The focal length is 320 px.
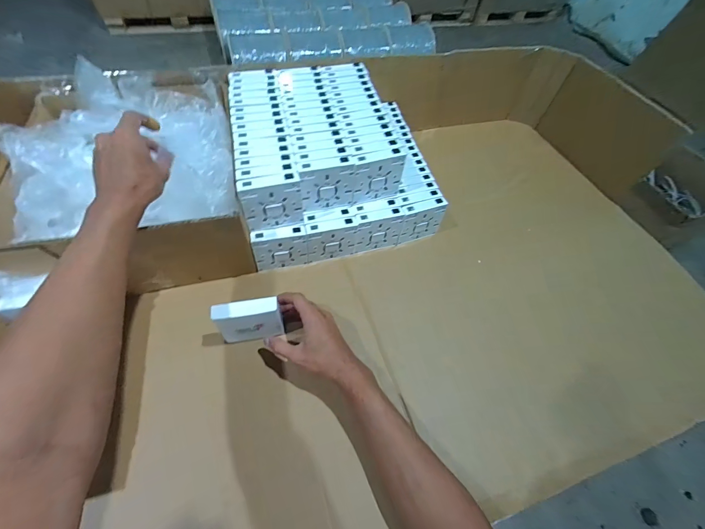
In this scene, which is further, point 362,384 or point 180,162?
point 180,162

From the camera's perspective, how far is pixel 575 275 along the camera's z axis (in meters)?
0.989

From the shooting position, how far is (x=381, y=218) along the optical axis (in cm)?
55.6

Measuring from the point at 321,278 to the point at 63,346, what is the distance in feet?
1.202

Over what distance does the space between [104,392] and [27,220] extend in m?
0.316

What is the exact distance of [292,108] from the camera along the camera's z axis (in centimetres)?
55.1

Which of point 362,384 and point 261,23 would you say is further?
point 261,23

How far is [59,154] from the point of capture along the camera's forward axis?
0.442 metres

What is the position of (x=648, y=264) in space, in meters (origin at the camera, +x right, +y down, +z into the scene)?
(0.637, 0.000, 0.696)

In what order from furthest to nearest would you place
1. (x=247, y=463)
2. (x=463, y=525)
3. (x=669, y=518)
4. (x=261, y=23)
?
(x=261, y=23)
(x=669, y=518)
(x=247, y=463)
(x=463, y=525)

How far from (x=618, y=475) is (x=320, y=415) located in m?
1.212

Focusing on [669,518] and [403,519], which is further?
[669,518]

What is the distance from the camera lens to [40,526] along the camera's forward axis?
0.172m

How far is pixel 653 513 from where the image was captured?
102.8cm

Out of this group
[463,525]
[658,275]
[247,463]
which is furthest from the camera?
[658,275]

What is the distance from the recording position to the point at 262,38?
2.004 meters

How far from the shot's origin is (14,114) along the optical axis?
0.523 m

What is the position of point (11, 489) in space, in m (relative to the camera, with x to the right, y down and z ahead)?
(-0.186, 0.122, 0.176)

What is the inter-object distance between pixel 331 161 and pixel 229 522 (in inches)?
18.91

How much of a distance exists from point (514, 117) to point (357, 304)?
711mm

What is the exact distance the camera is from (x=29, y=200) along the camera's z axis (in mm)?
420

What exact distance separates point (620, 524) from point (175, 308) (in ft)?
4.703

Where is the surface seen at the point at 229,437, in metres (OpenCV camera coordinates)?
(-0.160, 0.225, 0.423)
